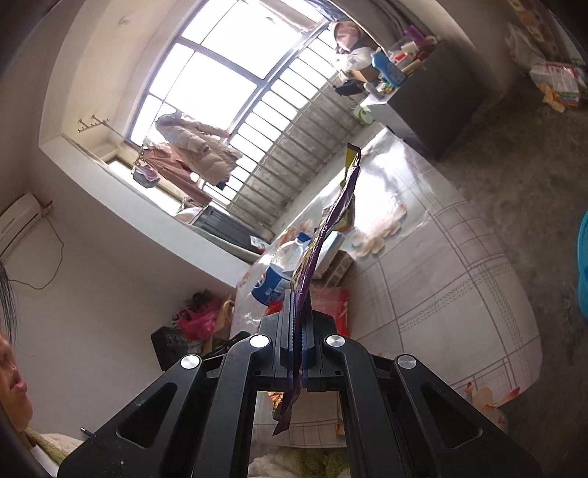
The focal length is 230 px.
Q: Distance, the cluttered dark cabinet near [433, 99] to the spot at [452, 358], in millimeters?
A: about 1095 millimeters
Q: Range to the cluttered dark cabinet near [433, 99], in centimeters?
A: about 76.2 centimeters
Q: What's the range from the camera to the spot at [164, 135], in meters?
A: about 1.543 meters
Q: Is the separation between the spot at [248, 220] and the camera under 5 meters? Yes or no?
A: yes
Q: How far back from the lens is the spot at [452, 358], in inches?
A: about 5.8 inches
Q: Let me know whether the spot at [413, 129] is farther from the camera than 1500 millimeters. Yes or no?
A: no
